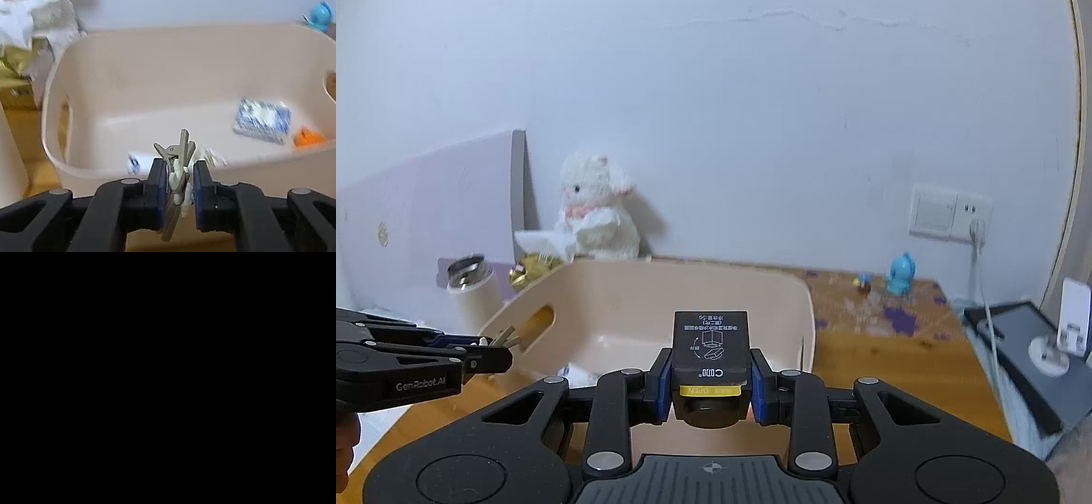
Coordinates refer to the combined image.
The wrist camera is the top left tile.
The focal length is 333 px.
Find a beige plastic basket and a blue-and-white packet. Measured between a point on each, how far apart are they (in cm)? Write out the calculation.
Beige plastic basket: pixel (273, 171), depth ≈ 20.6 cm
Blue-and-white packet: pixel (262, 120), depth ≈ 37.4 cm
Gap in the image plane ≈ 3.7 cm
Depth gap = 37.4 - 20.6 = 16.8 cm
Straight-line distance = √(gap in the image plane² + depth gap²) = √(3.7² + 16.8²) = 17.2 cm
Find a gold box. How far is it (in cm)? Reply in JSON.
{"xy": [12, 70], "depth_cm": 39.9}
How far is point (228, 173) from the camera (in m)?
0.198
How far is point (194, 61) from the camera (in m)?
0.382
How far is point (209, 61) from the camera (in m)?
0.386
